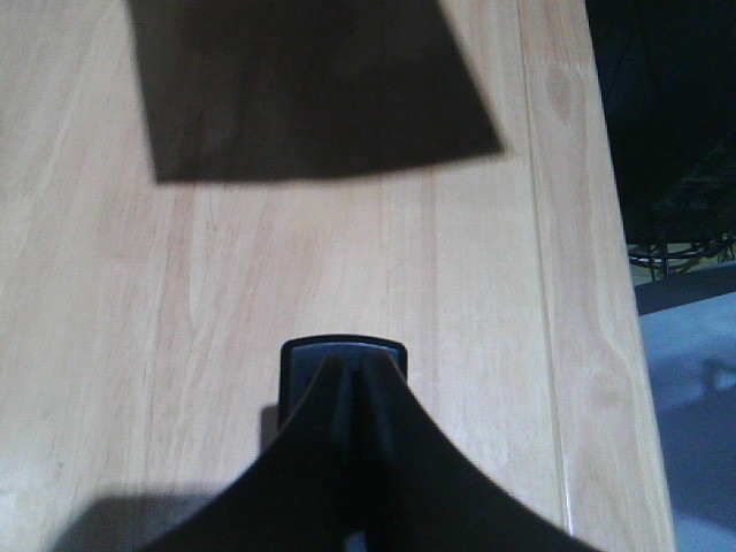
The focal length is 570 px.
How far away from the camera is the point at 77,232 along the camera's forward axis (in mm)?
231

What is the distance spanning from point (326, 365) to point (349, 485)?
23 millimetres

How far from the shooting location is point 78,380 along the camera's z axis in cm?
20.4

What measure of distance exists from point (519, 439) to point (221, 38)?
0.230 meters

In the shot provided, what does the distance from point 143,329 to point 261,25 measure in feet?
0.553

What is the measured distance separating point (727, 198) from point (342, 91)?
0.903 meters

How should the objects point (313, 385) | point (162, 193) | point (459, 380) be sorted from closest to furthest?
point (313, 385), point (459, 380), point (162, 193)

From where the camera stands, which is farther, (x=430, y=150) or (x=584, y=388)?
(x=430, y=150)

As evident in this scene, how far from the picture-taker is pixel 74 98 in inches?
10.41

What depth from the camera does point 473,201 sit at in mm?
256

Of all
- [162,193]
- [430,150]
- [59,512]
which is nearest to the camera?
[59,512]

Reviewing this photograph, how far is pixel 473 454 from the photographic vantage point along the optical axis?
207 mm

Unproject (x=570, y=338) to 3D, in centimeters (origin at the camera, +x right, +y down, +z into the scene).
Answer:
(8.9, 3.5, 23.3)

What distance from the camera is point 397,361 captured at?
124mm

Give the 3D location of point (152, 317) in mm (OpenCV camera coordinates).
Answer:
(-76, 25, 216)

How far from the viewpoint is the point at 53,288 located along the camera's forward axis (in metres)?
0.220

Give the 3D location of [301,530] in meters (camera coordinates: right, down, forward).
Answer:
(-0.005, 0.030, 0.061)

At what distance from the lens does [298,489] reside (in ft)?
0.230

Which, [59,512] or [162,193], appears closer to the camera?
[59,512]

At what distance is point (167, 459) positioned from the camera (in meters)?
0.193

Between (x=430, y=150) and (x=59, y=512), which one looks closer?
(x=59, y=512)

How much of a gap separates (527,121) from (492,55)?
1.69 inches

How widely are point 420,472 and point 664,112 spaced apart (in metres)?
0.672
